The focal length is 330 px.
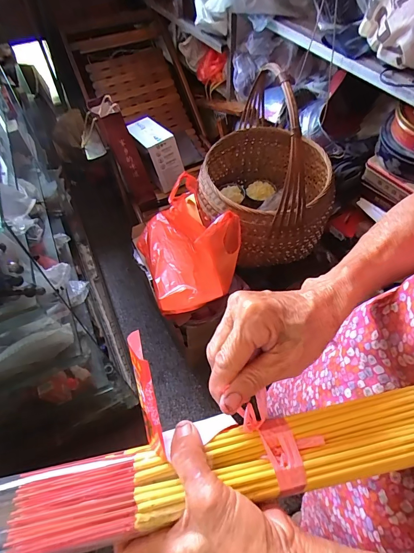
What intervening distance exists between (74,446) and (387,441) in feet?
3.46

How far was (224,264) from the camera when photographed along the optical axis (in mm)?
923

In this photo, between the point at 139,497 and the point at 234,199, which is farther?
the point at 234,199

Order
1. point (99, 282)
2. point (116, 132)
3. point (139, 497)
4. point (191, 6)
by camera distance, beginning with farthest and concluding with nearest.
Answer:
1. point (191, 6)
2. point (99, 282)
3. point (116, 132)
4. point (139, 497)

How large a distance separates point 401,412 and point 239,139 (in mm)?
1056

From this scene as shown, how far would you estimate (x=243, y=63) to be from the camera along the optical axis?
1.34 meters

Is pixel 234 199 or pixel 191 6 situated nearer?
pixel 234 199

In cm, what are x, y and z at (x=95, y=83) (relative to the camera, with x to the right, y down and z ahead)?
(-55.6, -95.9, 165.6)

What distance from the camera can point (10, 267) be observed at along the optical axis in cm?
53.6

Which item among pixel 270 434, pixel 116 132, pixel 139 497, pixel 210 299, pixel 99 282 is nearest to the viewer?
pixel 139 497

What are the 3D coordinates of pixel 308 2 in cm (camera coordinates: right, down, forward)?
(32.6, -88.2, 107.2)

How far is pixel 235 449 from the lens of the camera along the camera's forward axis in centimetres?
24.4

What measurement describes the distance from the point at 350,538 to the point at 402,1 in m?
0.96

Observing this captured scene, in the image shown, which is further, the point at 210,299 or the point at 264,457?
the point at 210,299

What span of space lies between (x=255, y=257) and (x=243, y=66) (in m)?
0.87

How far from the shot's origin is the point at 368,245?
31.0cm

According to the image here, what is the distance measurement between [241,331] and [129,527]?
0.15 metres

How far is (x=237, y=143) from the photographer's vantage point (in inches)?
45.52

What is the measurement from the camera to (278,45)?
1312mm

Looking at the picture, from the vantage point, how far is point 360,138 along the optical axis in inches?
43.04

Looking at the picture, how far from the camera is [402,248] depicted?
12.19 inches

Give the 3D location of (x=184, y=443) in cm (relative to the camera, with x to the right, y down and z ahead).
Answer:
(-1.6, 11.5, 22.9)

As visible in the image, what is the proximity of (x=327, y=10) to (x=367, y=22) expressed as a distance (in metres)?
0.13
